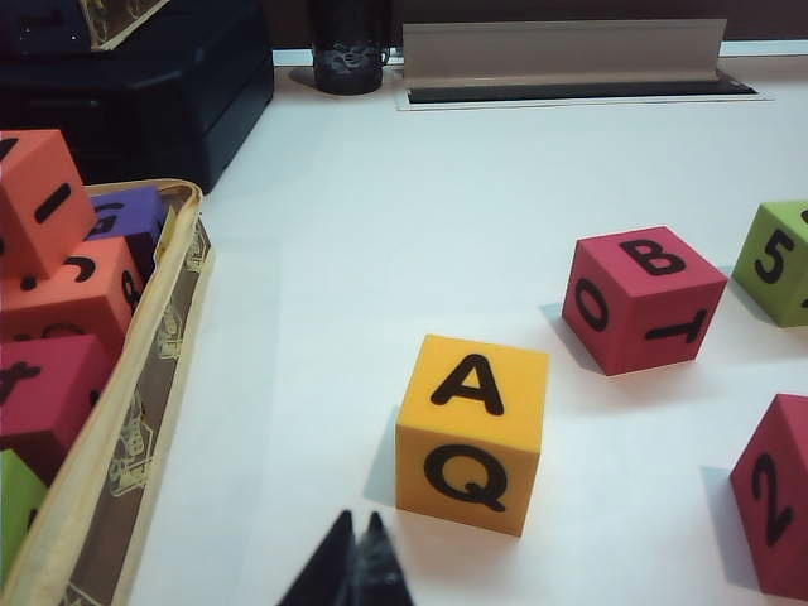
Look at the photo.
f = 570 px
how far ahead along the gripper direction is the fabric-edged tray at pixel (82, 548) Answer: 48 millimetres
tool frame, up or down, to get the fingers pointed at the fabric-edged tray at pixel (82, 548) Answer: Down
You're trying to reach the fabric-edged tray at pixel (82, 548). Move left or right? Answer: Left
